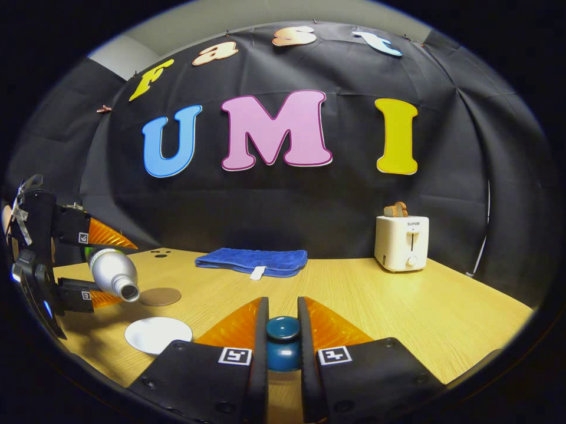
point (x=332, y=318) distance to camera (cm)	10.1
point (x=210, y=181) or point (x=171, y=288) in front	point (x=171, y=288)
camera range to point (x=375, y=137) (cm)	54.1
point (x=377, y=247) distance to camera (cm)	59.2
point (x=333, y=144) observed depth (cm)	57.6
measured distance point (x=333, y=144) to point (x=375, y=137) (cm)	15.3
